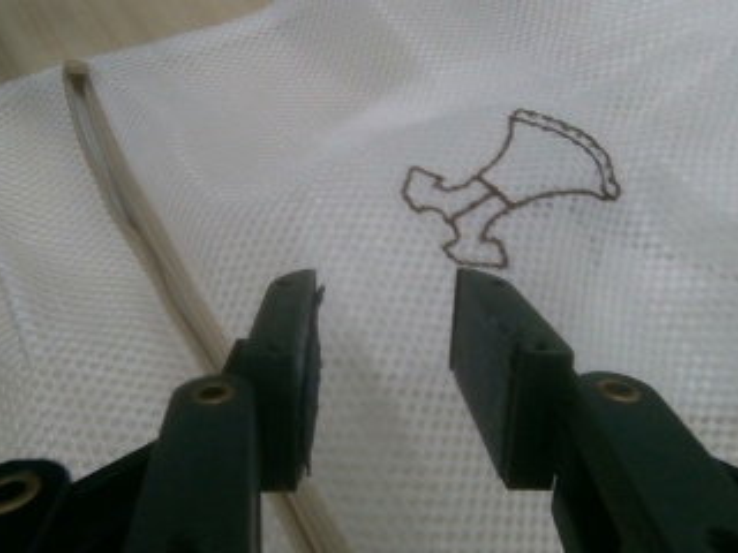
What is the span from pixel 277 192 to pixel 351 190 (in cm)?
2.9

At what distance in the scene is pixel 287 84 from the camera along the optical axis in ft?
0.80

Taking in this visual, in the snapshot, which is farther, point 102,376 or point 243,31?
point 243,31

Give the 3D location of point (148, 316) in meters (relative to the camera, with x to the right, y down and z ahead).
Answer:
(-0.078, 0.014, 0.172)

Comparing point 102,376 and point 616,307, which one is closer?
point 102,376

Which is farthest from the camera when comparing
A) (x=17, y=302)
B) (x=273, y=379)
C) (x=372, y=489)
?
(x=17, y=302)

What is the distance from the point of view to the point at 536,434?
0.08 meters

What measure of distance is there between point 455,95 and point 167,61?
0.475ft

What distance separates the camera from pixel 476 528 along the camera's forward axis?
0.14 m

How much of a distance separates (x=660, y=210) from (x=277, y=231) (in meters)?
0.15

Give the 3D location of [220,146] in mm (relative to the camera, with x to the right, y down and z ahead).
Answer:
(-65, -57, 214)

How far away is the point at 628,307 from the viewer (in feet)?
0.59

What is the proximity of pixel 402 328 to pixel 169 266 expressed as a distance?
0.09m

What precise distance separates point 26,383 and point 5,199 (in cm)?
8.7

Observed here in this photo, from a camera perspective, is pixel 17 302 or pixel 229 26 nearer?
pixel 17 302

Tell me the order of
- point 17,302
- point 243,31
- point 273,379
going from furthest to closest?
point 243,31 > point 17,302 > point 273,379

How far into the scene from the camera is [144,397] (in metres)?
0.16

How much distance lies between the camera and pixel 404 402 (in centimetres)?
15.5

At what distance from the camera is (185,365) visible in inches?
6.48

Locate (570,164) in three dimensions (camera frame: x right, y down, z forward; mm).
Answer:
(81, -45, 205)

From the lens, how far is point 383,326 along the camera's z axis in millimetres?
165

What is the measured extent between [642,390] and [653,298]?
12.9cm

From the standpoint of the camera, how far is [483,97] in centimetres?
23.9
